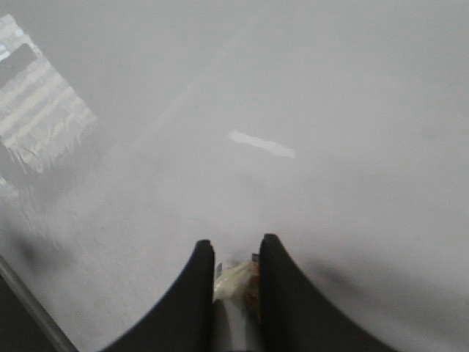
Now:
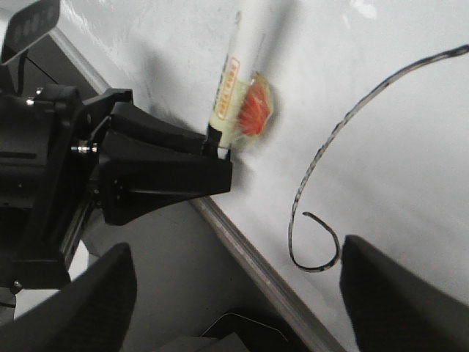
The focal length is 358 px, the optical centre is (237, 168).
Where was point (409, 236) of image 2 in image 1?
out of view
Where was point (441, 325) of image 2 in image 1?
on the gripper
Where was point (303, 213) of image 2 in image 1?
out of view
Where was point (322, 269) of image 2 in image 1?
out of view
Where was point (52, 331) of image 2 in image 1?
on the gripper
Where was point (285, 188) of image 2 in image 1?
out of view
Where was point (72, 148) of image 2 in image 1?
moved
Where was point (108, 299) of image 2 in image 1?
on the gripper
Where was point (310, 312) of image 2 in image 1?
out of view
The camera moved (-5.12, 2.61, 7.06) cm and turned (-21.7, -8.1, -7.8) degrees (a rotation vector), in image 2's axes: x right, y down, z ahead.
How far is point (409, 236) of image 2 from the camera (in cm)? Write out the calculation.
Same point in image 1: out of view, so can't triangulate
Depth ~ 16.5 cm
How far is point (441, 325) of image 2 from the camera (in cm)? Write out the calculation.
Same point in image 1: it moves with the camera, so can't triangulate
Depth ~ 6.6 cm
